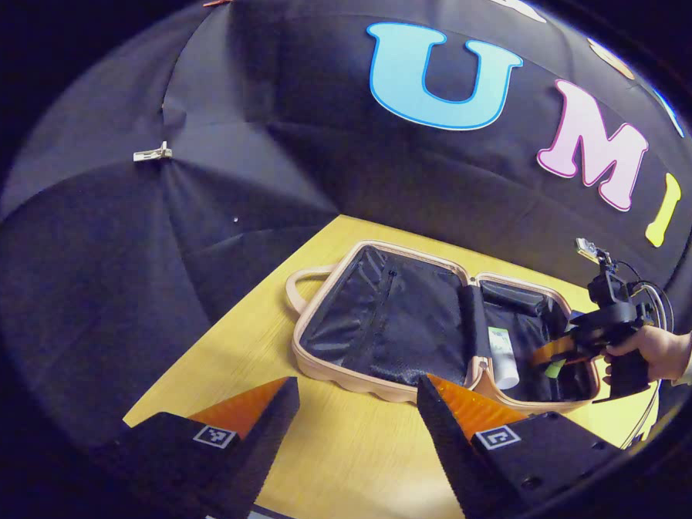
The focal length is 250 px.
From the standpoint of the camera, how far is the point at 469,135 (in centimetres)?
40.0

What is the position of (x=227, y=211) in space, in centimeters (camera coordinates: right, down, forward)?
(-29.9, -13.9, 56.5)

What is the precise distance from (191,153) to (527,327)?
0.839m

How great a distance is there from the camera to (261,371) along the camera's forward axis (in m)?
0.285

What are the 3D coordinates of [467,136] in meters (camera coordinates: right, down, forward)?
(0.243, -0.292, 0.404)

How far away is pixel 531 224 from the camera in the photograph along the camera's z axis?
491 mm

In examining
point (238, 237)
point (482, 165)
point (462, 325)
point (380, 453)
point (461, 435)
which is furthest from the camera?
point (238, 237)

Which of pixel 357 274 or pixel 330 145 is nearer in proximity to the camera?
pixel 357 274

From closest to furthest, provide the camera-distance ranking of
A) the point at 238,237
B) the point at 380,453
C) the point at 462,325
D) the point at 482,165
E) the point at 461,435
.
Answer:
the point at 461,435 → the point at 380,453 → the point at 462,325 → the point at 482,165 → the point at 238,237

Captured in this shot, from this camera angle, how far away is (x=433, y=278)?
0.430 metres

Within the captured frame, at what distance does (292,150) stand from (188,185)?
27.3cm

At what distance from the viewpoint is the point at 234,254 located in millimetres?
608

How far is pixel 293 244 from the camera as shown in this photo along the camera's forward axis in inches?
26.94

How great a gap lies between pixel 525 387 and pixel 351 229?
0.570 m

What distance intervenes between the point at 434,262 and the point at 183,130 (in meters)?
0.646

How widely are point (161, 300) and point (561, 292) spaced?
110.0 cm

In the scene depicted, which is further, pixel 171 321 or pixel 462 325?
pixel 171 321

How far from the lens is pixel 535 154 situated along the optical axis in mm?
366

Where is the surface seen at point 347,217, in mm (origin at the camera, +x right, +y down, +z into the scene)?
(4, -136, 700)

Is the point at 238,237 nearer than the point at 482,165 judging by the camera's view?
No

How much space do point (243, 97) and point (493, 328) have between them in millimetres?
781

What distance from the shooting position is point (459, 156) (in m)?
0.446

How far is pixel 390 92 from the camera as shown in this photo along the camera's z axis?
15.11 inches
